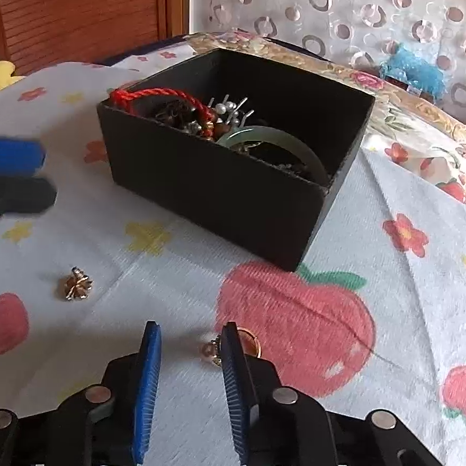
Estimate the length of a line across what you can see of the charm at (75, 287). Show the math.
Real size ≈ 1.6 cm
Endpoints: (67, 300), (86, 274)
Size in the image = √((86 − 67)² + (300 − 274)²) = 32 px
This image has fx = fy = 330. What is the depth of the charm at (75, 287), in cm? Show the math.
Depth = focal length × real size ÷ size in the image = 330 × 1.6 ÷ 32 = 16.5 cm
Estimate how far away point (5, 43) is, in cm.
63.2
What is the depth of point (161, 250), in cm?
16.8
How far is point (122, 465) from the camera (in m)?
0.066
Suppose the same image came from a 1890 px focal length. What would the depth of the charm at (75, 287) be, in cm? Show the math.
Depth = focal length × real size ÷ size in the image = 1890 × 1.6 ÷ 32 = 94.5 cm
